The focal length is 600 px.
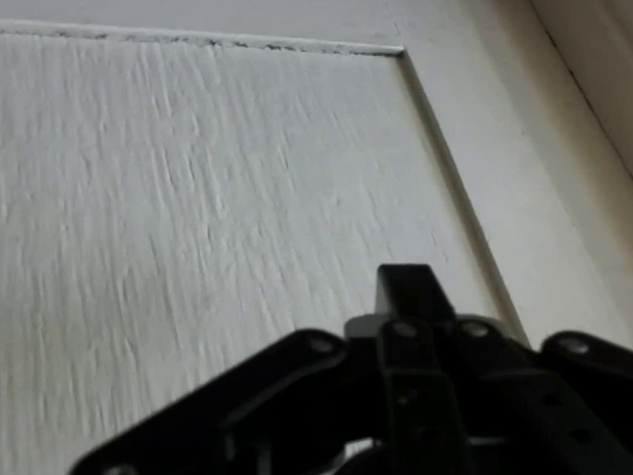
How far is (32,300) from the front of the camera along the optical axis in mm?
198

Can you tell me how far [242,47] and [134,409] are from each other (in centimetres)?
18.1

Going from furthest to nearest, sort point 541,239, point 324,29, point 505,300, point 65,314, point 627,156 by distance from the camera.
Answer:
point 627,156
point 324,29
point 541,239
point 505,300
point 65,314

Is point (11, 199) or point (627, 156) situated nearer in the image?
point (11, 199)

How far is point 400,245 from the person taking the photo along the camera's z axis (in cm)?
25.8

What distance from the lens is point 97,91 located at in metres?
0.252

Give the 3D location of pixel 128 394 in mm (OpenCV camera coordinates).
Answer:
(-61, 51, 193)

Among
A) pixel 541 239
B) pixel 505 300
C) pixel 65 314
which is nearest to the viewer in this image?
pixel 65 314

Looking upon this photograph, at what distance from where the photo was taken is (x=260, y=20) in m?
0.301

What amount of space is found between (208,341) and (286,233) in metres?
0.057

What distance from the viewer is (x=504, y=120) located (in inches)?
12.63

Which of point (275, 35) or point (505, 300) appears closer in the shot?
point (505, 300)

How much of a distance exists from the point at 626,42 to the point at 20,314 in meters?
0.330

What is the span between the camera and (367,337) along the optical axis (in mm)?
133

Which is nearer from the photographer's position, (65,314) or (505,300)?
(65,314)

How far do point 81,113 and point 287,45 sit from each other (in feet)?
0.362

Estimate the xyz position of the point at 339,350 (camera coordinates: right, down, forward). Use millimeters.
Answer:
(4, 22, 120)

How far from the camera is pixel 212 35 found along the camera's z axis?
286mm

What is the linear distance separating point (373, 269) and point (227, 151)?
79mm

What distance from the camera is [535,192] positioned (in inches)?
11.73

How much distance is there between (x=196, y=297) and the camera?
217 millimetres

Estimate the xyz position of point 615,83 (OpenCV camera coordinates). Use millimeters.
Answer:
(165, -85, 339)

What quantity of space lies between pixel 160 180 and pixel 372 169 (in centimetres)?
9.6
